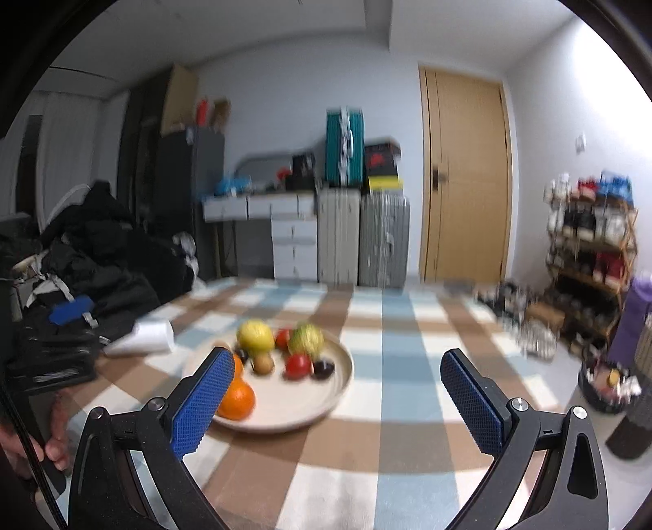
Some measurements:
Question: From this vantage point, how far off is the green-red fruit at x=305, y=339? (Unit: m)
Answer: 0.285 meters.

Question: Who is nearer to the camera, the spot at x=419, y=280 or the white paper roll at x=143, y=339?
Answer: The white paper roll at x=143, y=339.

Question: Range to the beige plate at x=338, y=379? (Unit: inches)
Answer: 10.3 inches.

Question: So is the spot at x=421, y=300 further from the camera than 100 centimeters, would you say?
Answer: No.

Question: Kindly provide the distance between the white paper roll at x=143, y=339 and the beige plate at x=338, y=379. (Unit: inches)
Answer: 11.0 inches.

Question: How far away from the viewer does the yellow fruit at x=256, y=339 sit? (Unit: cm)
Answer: 28.8 centimeters.

